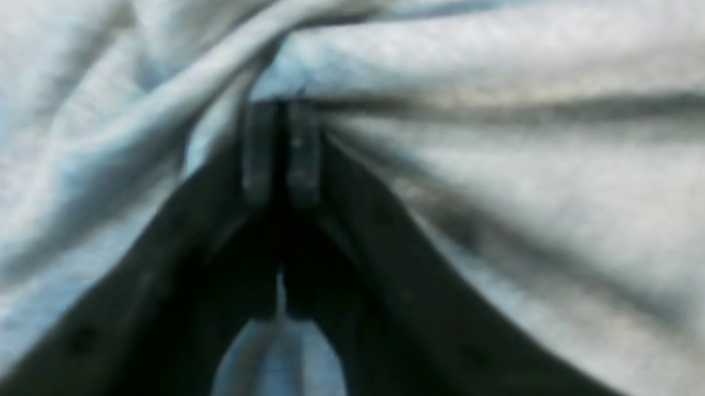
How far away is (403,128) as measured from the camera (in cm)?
11.5

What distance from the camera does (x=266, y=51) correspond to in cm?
11.0

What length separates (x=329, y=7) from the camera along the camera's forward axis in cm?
10.7

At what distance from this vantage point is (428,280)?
72 mm

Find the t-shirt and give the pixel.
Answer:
(520,20)
